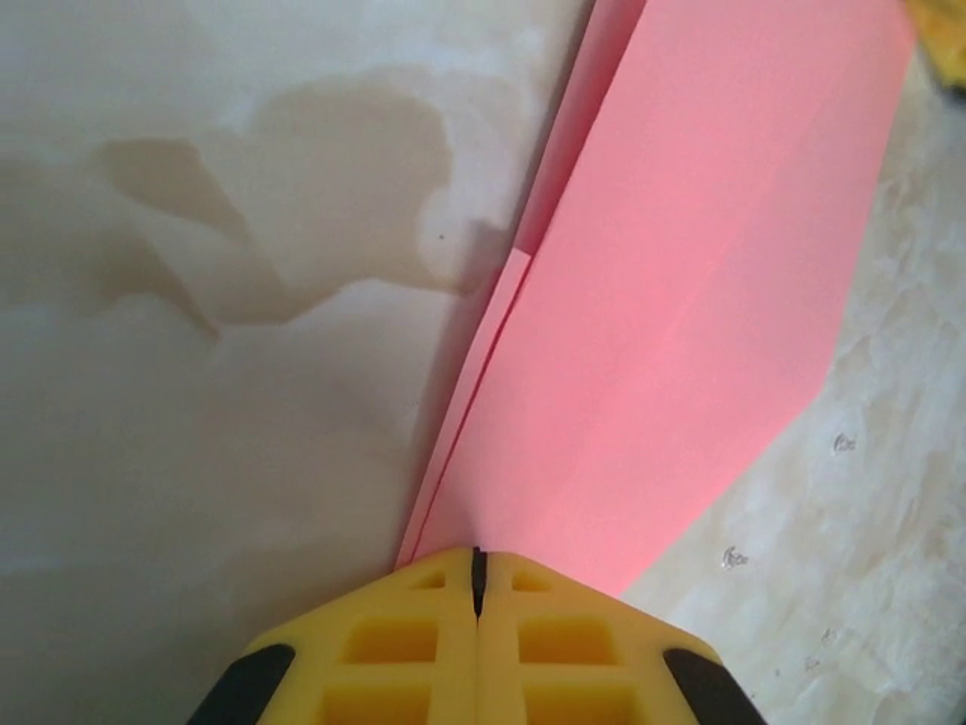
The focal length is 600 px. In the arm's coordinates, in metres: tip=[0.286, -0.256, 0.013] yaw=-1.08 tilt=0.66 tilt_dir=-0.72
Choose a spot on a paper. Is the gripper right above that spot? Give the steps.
Paper: at (669, 333)
Where the gripper would land: (468, 577)
Offset right in the image ≈ 0.044 m
Offset up in the image ≈ 0.035 m
Image right, in the arm's axes = (cos(yaw), sin(yaw)) = (cos(-1.08), sin(-1.08)) = (0.471, -0.882)
Image up, in the arm's axes = (-sin(yaw), cos(yaw)) = (0.882, 0.471)
Move = offset right × image right + offset up × image up = 0.044 × (0.471, -0.882) + 0.035 × (0.882, 0.471) = (0.052, -0.022) m
Target = tip + move = (0.286, -0.256) + (0.052, -0.022) = (0.338, -0.278) m
Length of the move = √(0.052² + (-0.022)²) = 0.056 m
Lined up (within 0.02 m)? 0.056 ≥ 0.02, so no
